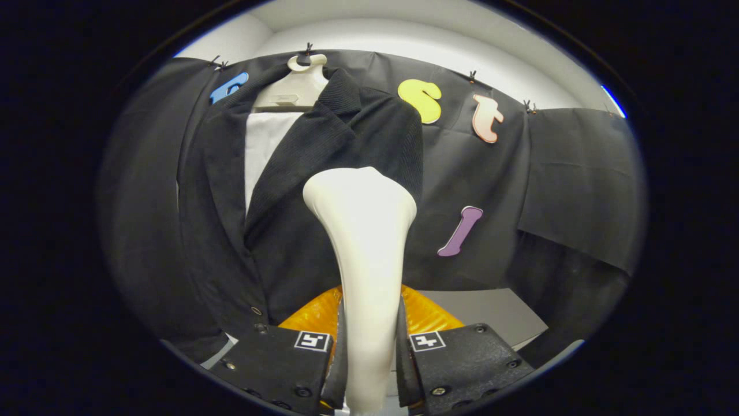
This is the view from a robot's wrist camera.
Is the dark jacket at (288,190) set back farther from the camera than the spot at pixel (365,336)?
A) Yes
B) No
A
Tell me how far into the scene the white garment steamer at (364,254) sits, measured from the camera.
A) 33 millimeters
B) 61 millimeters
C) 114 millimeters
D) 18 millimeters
C
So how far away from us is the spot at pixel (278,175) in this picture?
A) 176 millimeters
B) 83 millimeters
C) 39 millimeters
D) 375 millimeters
A
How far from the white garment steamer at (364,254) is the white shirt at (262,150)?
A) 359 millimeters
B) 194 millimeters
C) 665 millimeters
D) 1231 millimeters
B
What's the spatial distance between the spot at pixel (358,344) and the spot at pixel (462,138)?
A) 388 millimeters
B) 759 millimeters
B
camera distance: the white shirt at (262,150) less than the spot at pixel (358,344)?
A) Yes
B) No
B
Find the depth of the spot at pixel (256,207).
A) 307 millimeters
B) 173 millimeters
B
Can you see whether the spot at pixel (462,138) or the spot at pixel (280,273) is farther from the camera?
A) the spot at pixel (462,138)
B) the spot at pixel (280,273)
A
